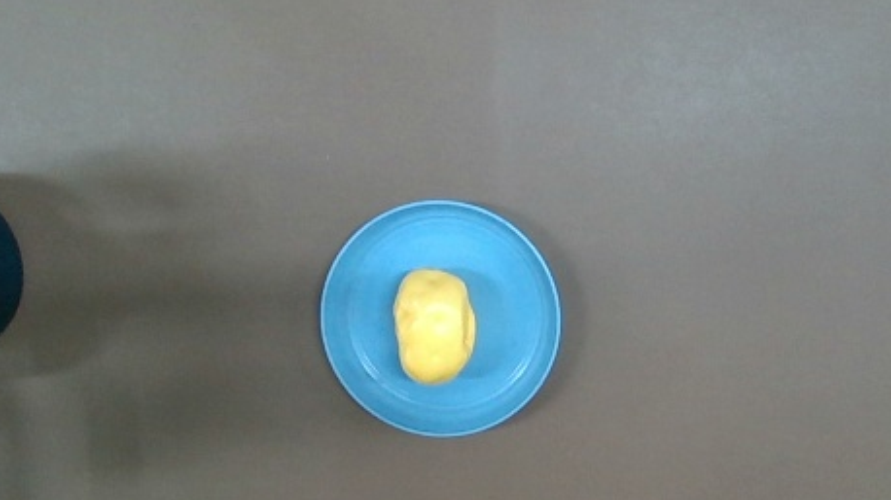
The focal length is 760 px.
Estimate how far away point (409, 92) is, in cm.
61.8
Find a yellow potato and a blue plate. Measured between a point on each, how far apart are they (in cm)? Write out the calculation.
Yellow potato: pixel (436, 323), depth ≈ 58.4 cm
Blue plate: pixel (462, 240), depth ≈ 62.7 cm
Gap across the image ≈ 6.8 cm
Depth gap = 62.7 - 58.4 = 4.3 cm
Total distance = √(gap across the image² + depth gap²) = √(6.8² + 4.3²) = 8.0 cm
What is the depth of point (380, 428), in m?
0.659
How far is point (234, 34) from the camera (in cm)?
61.4
